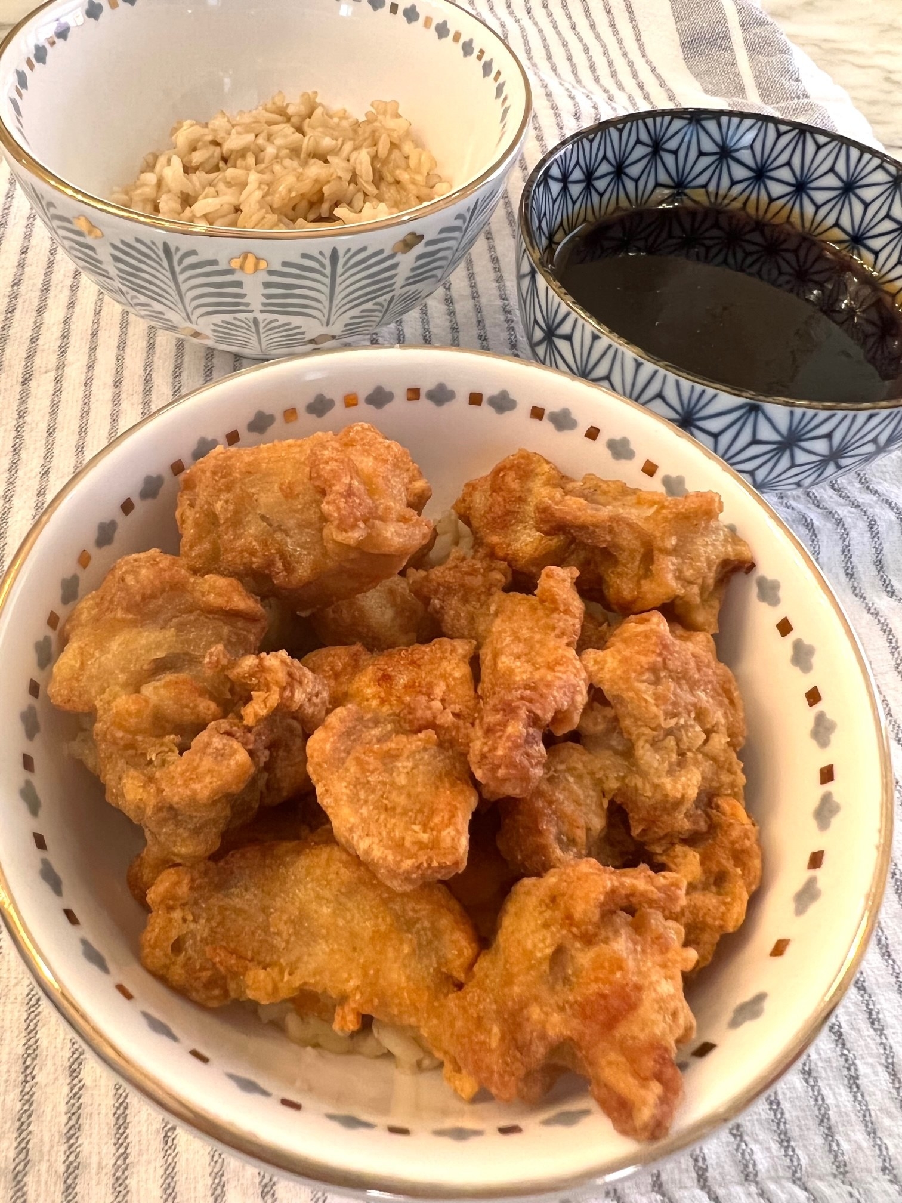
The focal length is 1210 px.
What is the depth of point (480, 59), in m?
0.320
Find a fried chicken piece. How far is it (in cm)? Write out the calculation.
Location: (309, 935)
Opposite edges: (151, 913), (473, 961)
Span in pixels = sqrt((473 - 151)^2 + (961 - 913)^2) = 326 px
Real span ≈ 5.5 cm
Distance = focal length * real span / span in pixels = 1210 * 5.5 / 326 = 20.4 cm
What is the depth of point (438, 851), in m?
0.197
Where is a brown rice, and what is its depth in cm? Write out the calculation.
Location: (286, 169)
Opposite edges: (113, 193), (433, 159)
Span in pixels = sqrt((433 - 113)^2 + (193 - 159)^2) = 322 px
Real span ≈ 8.6 cm
Distance = focal length * real span / span in pixels = 1210 * 8.6 / 322 = 32.3 cm
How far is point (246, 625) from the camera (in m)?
0.225
